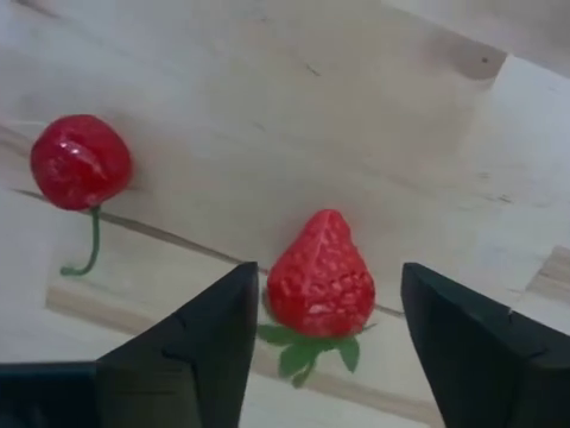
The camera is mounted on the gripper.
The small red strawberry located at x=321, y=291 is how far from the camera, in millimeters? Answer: 102 millimeters.
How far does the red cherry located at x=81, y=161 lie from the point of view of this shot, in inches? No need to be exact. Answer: 4 inches.
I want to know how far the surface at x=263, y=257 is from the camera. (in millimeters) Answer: 128 millimeters.
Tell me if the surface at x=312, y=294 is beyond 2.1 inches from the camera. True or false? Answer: True.
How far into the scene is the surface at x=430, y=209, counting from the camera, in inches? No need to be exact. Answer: 5 inches.
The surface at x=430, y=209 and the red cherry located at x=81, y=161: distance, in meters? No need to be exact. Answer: 0.10 meters.
